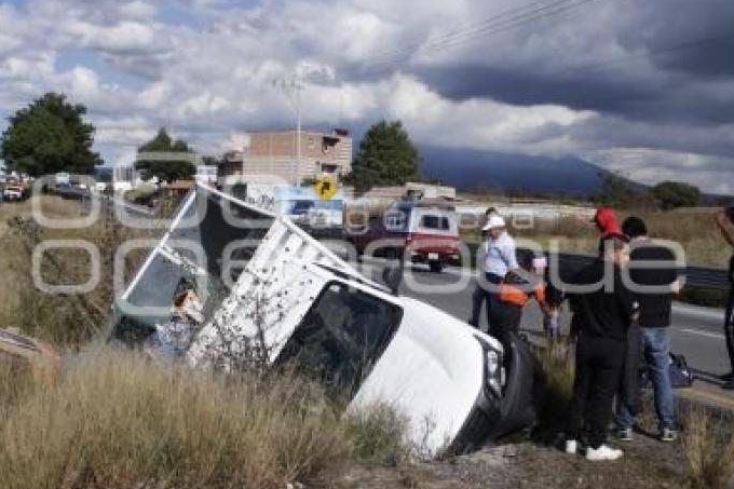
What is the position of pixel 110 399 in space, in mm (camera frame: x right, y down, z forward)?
(-1382, 838, 5213)

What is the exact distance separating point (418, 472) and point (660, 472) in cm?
156

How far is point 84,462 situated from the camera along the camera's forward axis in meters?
4.67

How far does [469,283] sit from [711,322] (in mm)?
7779

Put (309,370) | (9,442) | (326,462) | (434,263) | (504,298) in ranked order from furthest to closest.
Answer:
(434,263) > (504,298) > (309,370) > (326,462) > (9,442)

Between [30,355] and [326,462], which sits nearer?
[326,462]

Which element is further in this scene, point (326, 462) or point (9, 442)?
point (326, 462)

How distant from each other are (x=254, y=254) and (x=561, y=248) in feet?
102

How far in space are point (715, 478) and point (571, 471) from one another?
840 mm

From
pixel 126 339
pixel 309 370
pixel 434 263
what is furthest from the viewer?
pixel 434 263

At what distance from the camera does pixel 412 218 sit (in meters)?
27.9

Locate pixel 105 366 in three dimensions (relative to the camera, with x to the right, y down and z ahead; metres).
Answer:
(-1.58, 0.74, 5.83)

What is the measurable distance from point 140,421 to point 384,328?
197cm

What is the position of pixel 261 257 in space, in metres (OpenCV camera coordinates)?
(-0.78, 0.10, 7.17)

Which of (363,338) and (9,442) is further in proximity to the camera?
(363,338)

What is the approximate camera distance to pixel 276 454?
516 cm

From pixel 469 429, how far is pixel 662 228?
4227 centimetres

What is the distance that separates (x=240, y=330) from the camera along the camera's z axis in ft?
21.6

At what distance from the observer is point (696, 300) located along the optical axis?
75.5 feet

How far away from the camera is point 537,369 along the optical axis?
6.78 m

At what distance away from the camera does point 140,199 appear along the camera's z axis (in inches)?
780

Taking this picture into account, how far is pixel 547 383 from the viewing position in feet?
25.3

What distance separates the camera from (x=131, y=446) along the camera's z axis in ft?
16.0
